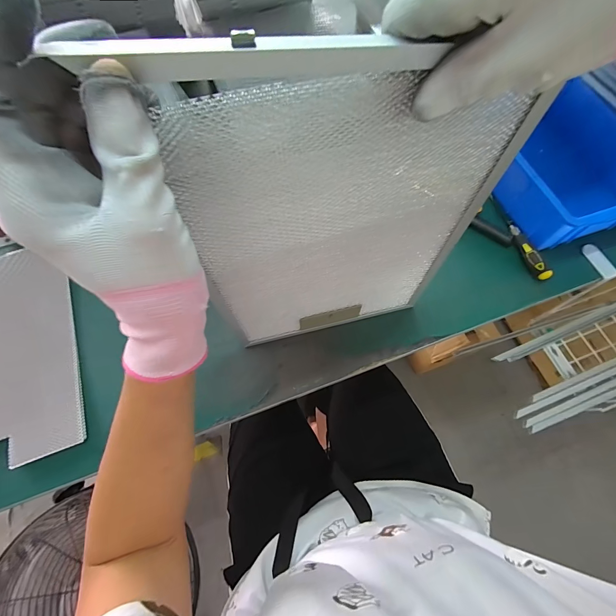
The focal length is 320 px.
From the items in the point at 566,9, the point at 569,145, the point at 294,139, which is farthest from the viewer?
the point at 569,145

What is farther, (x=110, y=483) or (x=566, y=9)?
(x=110, y=483)

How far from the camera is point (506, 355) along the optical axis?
62.3 centimetres

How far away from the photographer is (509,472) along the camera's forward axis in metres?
1.145

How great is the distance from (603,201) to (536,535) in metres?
1.150

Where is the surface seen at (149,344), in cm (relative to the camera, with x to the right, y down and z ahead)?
(-8.7, 2.0, 17.4)

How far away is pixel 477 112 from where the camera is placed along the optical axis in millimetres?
194

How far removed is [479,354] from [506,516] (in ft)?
1.890

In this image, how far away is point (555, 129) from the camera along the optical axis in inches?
23.15

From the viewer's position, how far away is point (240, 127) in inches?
6.55

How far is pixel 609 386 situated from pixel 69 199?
84.7cm

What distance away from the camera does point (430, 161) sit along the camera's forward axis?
0.221 m

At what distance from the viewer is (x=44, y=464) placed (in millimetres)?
428

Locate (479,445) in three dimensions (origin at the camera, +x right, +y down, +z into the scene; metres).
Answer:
(0.633, 0.510, 1.170)

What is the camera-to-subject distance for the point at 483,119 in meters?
0.201

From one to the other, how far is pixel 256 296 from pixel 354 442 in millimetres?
393

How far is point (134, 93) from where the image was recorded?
0.404ft

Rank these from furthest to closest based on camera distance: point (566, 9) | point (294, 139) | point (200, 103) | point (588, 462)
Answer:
point (588, 462), point (294, 139), point (200, 103), point (566, 9)

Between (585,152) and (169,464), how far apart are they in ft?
2.561

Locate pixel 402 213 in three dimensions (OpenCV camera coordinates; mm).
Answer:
(78, -78, 261)

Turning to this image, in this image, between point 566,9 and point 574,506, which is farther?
point 574,506

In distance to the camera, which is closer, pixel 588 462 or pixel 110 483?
pixel 110 483

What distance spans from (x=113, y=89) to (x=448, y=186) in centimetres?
22.6
